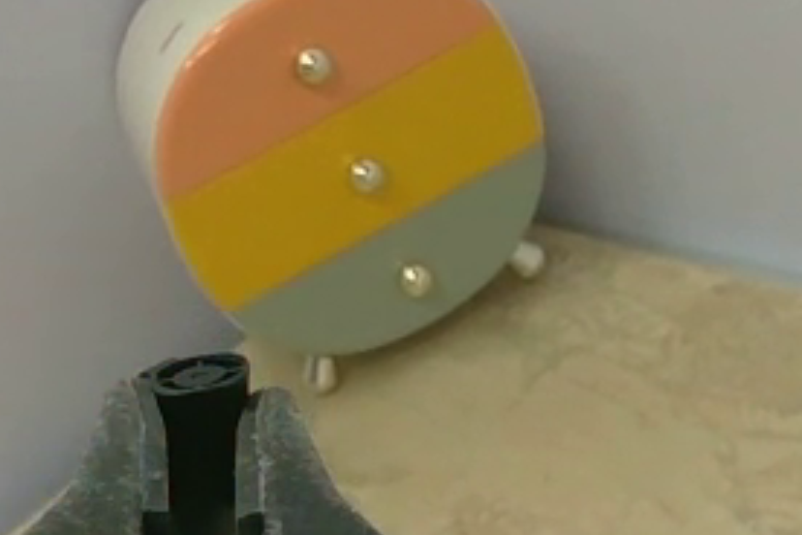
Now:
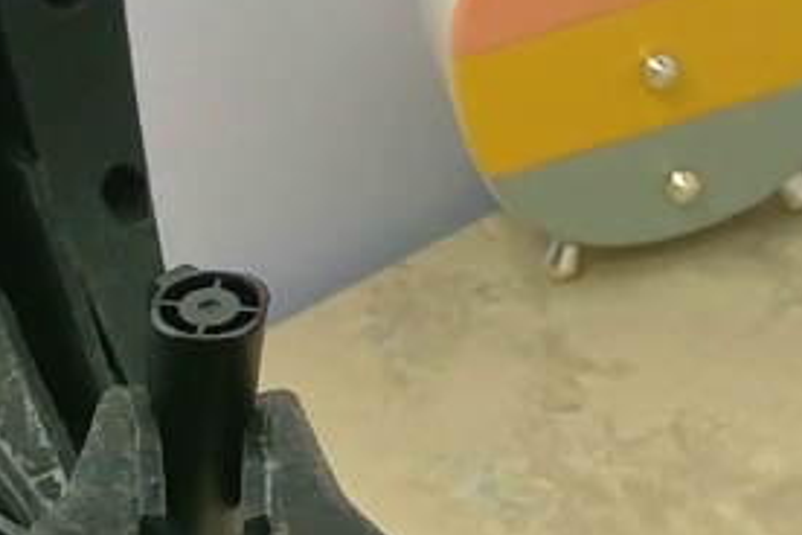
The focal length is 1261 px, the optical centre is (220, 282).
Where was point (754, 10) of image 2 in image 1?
[441, 102]
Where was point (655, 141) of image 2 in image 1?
[378, 242]
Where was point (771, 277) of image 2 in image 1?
[519, 350]
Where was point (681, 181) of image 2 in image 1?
[413, 276]
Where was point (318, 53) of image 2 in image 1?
[39, 216]
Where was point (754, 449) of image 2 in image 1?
[533, 531]
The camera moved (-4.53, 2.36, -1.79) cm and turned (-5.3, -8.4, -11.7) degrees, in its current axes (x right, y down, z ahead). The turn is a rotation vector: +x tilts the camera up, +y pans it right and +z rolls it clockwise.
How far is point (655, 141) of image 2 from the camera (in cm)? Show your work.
In image 1: (378, 242)
Lens distortion: small
Without the rotation = (378, 242) rotated by (5.3, 8.4, 11.7) degrees = (588, 176)
Disparity in x = 588 − 655 = -67 px
Pixels from centre = 588 − 220 = 368 px
Depth = (focal length × move right − pixels from centre × move ahead) / disparity = (1261 × (-4.53) − 368 × (-1.79)) / (-67) = (-5712.33 − (-658.72)) / (-67) = -5053.61 / (-67) = 75.4 cm
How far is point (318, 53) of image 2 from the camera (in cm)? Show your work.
In image 1: (39, 216)
Lens distortion: small
Without the rotation = (39, 216) rotated by (5.3, 8.4, 11.7) degrees = (252, 83)
Disparity in x = 252 − 318 = -66 px
Pixels from centre = 252 − 220 = 32 px
Depth = (focal length × move right − pixels from centre × move ahead) / disparity = (1261 × (-4.53) − 32 × (-1.79)) / (-66) = (-5712.33 − (-57.28)) / (-66) = -5655.05 / (-66) = 85.7 cm
